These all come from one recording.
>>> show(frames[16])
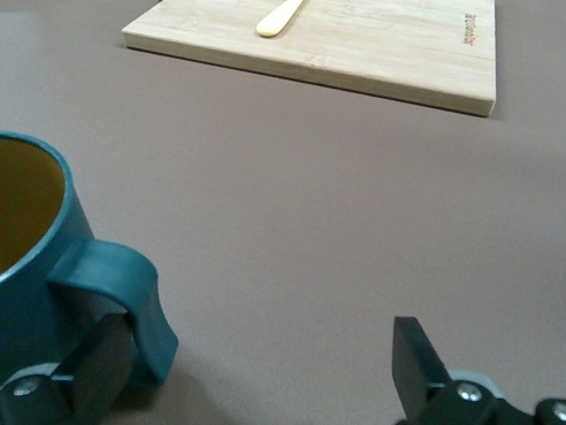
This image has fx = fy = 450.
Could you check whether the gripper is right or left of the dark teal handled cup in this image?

right

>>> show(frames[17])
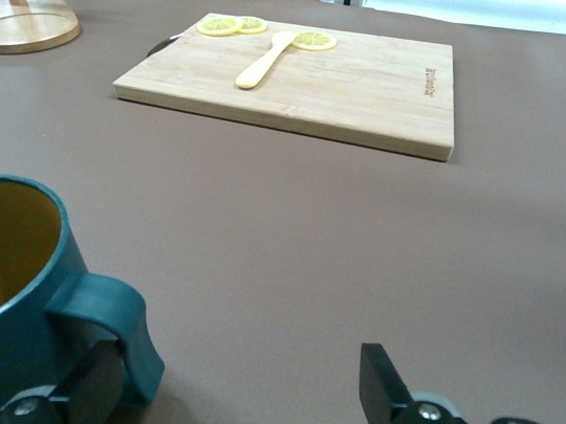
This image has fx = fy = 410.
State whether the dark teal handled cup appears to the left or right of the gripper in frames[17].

left

